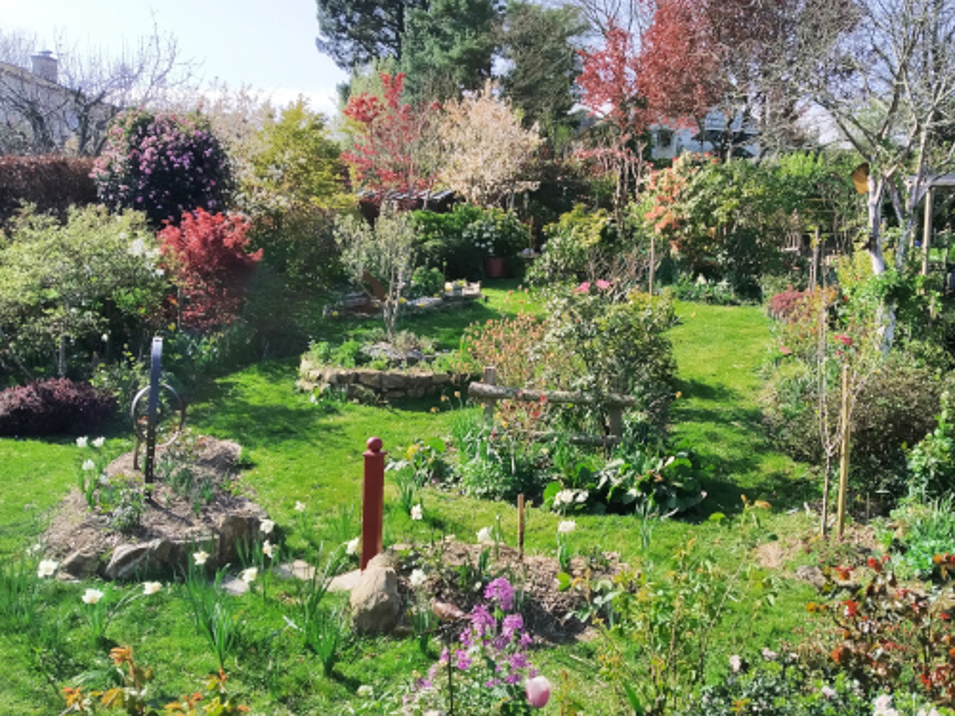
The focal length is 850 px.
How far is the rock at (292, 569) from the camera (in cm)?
479.7
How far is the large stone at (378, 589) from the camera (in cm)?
418.8
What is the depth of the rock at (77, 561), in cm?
460.4
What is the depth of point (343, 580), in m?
4.590
